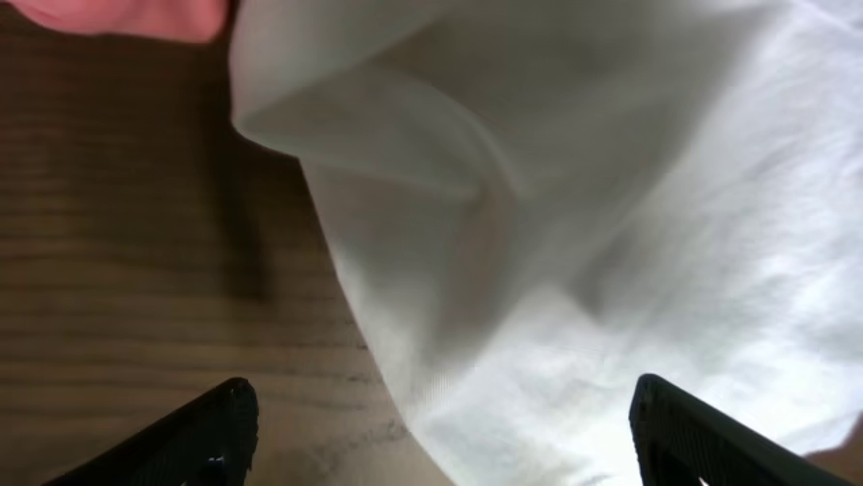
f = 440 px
The straight-line distance between the gripper tips and the white fabric at 583,157 is 69 mm.
